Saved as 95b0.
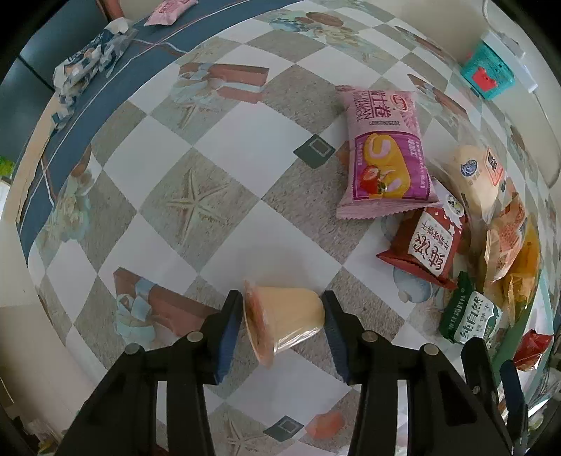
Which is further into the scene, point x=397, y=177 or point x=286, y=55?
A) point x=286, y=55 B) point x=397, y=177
A
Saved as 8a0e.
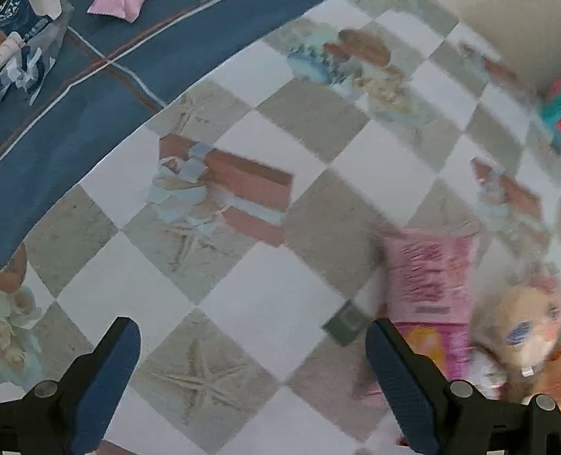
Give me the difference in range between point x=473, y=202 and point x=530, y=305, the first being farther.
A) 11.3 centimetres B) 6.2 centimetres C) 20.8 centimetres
B
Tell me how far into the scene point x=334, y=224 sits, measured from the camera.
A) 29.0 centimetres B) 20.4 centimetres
B
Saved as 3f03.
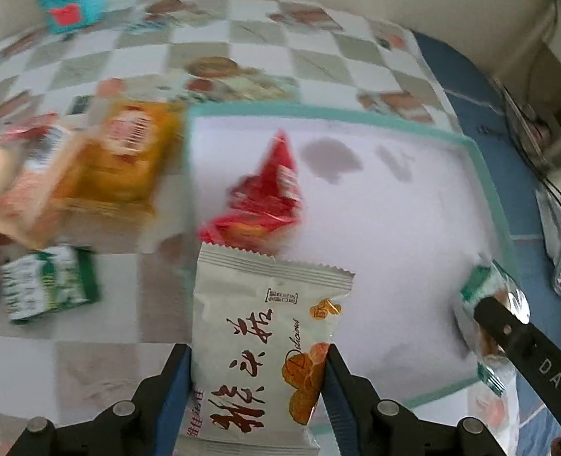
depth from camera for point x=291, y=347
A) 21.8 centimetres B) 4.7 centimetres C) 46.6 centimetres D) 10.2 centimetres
D
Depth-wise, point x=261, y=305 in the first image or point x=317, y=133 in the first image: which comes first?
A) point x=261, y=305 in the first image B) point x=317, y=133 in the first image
A
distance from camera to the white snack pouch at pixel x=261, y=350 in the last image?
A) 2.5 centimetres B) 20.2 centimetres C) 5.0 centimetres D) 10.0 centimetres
D
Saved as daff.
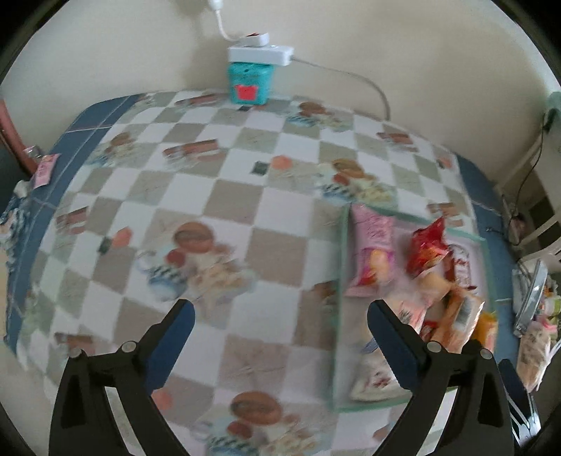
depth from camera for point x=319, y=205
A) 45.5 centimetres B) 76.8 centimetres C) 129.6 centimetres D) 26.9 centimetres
D
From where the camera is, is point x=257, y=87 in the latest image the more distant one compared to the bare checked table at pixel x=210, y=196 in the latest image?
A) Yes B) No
A
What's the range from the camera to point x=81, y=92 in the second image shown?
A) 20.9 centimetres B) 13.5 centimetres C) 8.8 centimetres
A
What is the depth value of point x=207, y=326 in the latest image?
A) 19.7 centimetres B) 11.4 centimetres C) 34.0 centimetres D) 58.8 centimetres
A
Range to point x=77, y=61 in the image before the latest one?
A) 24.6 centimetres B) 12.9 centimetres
A
